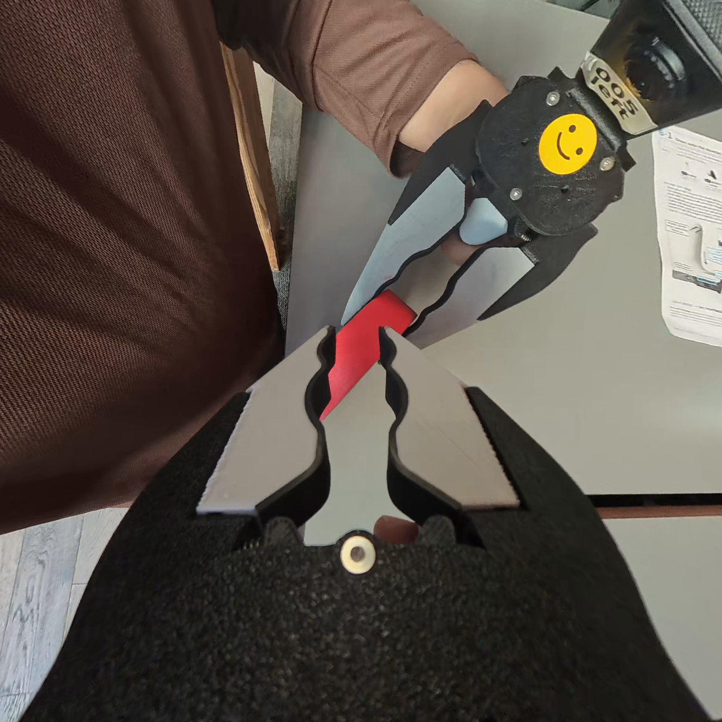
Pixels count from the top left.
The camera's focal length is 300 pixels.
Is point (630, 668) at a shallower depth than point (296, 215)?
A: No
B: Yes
B
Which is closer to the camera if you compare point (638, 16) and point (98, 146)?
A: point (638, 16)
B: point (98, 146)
A
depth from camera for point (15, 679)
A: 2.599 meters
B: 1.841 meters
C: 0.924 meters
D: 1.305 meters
C
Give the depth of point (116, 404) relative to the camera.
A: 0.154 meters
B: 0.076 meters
A
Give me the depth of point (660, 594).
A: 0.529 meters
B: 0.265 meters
B
